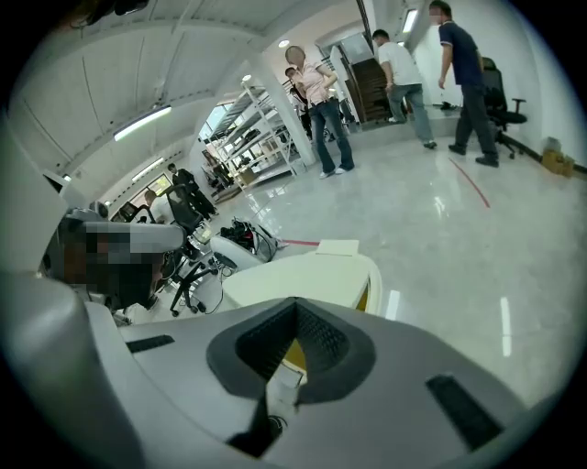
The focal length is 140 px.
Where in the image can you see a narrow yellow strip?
(364,297)

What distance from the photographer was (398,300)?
0.451m

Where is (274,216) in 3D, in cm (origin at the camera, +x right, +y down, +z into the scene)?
(-23.9, -17.3, 156.5)

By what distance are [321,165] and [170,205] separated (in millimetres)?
2366

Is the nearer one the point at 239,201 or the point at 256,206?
the point at 256,206

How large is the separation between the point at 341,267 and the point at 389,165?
1.605 m

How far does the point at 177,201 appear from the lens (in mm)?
1396

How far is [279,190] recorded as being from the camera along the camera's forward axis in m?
2.306

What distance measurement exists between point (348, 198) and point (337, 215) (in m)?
0.248

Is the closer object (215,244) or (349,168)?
(215,244)

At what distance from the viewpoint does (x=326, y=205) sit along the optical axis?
4.052 feet

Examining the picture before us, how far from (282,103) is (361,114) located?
2238mm

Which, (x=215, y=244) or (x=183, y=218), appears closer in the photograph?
(x=215, y=244)

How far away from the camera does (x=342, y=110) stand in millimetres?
4107

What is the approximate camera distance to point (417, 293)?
42.5 cm

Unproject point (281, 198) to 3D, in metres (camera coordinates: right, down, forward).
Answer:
(-0.209, -0.484, 1.960)

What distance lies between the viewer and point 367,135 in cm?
190.7

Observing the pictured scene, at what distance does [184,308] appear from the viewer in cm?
105.7
